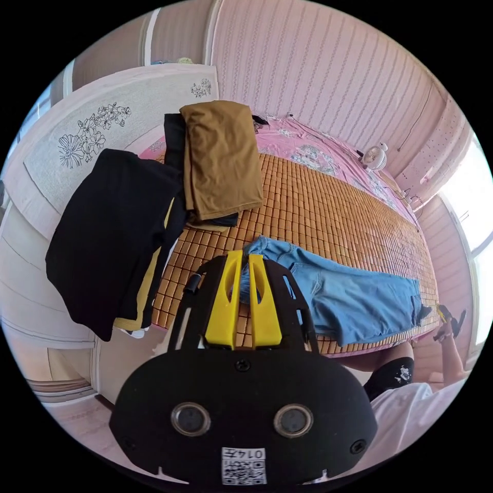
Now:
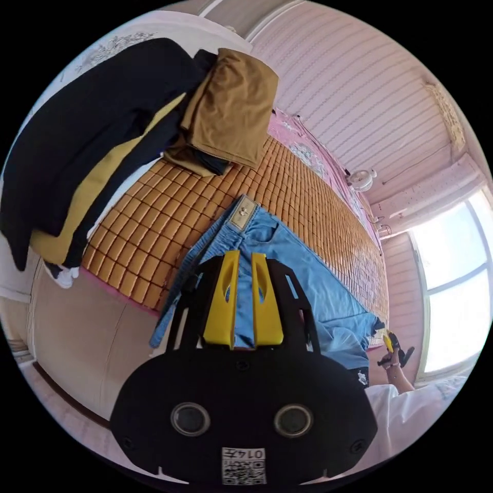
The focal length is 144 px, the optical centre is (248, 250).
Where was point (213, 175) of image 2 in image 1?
[229, 228]
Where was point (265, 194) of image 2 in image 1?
[279, 225]
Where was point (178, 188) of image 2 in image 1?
[206, 248]
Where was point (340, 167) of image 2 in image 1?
[351, 151]
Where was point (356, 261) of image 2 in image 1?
[390, 252]
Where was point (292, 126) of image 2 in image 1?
[289, 129]
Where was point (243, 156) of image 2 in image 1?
[248, 202]
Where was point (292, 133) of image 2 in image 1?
[291, 138]
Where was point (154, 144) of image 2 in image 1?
[174, 231]
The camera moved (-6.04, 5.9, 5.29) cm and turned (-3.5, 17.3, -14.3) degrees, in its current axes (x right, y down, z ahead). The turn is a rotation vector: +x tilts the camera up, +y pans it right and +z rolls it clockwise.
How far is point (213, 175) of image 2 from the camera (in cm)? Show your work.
Same point in image 1: (229, 228)
Lens distortion: too large to triangulate
Depth by eye ≈ 29.3 cm
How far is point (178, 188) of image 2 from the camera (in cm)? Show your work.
Same point in image 1: (206, 248)
Lens distortion: too large to triangulate
Depth by eye ≈ 24.6 cm
